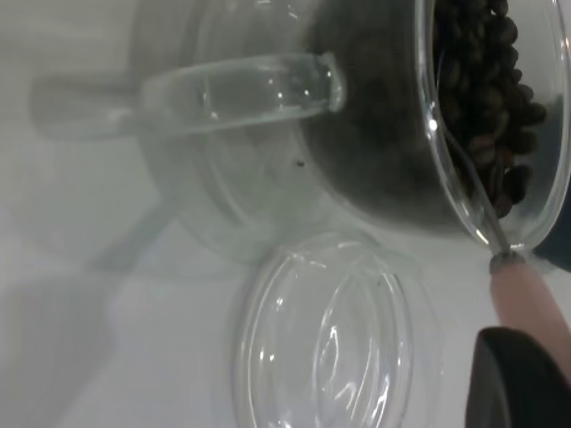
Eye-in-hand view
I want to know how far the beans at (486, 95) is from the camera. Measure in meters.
0.197 meters.
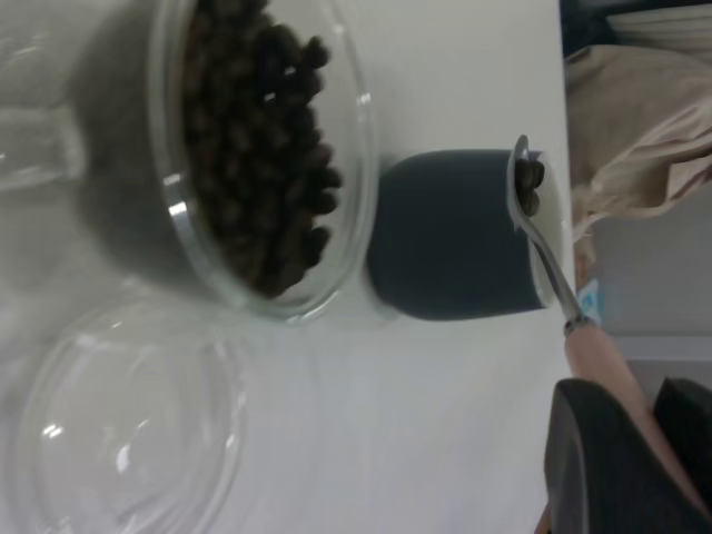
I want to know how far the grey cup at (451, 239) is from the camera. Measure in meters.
0.328 meters.
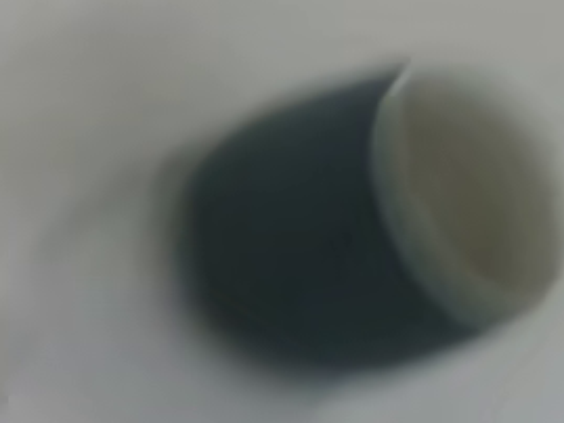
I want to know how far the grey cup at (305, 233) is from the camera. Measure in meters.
0.344 meters.
